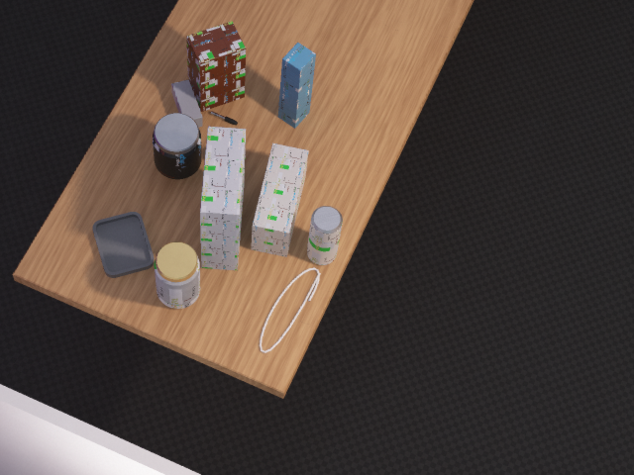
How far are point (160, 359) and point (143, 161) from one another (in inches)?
24.77

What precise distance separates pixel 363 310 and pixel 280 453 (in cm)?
37.8

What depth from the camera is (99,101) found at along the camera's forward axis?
324.7 cm

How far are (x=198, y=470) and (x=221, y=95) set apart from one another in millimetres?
827

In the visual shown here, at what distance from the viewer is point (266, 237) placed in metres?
2.363

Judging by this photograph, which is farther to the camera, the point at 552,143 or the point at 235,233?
the point at 552,143

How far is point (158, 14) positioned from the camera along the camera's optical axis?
3.367 meters

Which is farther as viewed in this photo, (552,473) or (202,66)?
(552,473)

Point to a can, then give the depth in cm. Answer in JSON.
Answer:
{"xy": [324, 235], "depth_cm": 230.5}

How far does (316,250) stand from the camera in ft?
7.765

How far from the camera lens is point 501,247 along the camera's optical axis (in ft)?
10.310

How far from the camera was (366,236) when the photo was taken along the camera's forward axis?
3134mm

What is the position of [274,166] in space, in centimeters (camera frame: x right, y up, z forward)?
(-7.3, 12.3, 238.8)

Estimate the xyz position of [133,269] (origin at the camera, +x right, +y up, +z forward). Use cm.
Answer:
(-31.8, -5.6, 237.6)

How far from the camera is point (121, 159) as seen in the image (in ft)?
8.152

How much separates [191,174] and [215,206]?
271 millimetres

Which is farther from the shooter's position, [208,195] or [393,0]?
[393,0]

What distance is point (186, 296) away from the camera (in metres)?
2.318
